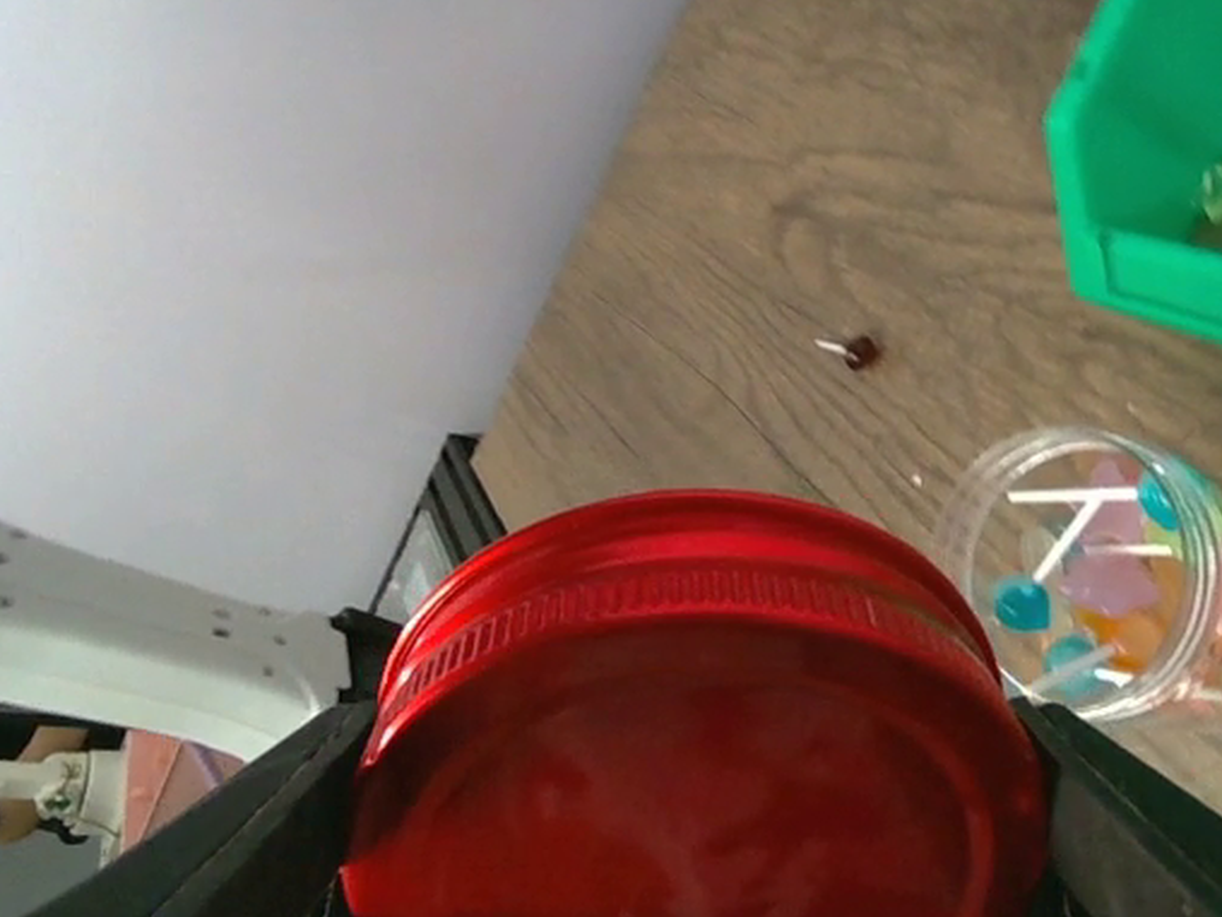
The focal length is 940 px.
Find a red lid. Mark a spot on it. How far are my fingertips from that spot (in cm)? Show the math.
Where the fingertips would meet: pixel (696, 760), depth ≈ 9.5 cm
Red lid: pixel (698, 747), depth ≈ 7.7 cm
Forward = object depth − fingertip depth = 7.7 − 9.5 = -1.8 cm
Right of the fingertips ≈ 0.0 cm
Down from the fingertips ≈ -0.8 cm
Total distance = √(forward² + right² + down²) = √((-1.8)² + 0.0² + (-0.8)²) = 2.0 cm
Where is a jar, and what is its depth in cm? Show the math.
Location: (1136, 588)
Edges: (1130, 718), (1211, 476)
Size in the image = √((1211 − 1130)² + (718 − 476)²) = 255 px
True size ≈ 5.6 cm
Depth = focal length × true size / size in the image = 940 × 5.6 / 255 = 20.6 cm
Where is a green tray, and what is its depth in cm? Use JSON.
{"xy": [1170, 85], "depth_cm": 28.4}
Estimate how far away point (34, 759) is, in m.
1.298
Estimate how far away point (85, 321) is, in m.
0.626
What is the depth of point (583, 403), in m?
0.620
